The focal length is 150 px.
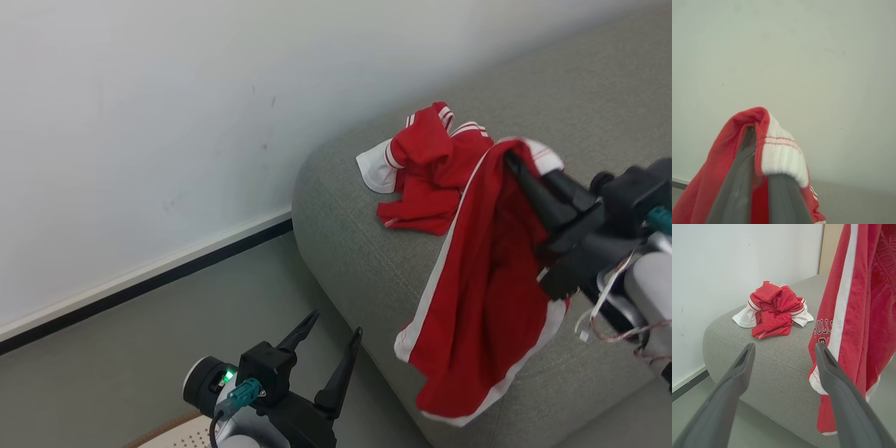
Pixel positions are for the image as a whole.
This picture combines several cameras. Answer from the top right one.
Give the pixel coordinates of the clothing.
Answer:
(769, 146)

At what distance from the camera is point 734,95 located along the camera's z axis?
2.090 feet

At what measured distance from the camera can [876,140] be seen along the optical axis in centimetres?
73.9

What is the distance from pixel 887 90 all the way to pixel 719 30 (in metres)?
0.727

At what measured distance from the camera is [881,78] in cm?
66.7

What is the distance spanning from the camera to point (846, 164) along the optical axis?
29.78 inches

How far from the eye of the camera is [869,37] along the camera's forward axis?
61.2cm

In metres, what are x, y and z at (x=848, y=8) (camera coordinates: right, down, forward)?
(0.230, -0.370, 0.577)

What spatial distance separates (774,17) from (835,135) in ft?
1.820

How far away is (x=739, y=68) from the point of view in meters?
0.615

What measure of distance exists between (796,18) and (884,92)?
1.555 feet

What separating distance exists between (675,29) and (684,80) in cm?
19.4

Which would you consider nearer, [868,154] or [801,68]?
[801,68]

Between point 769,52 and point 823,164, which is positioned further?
point 823,164

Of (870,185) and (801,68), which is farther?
(870,185)

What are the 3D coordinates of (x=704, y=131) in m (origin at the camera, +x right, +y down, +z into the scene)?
(-0.365, 0.088, 0.659)

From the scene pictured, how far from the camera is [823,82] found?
655 millimetres

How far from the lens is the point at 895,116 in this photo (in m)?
0.716
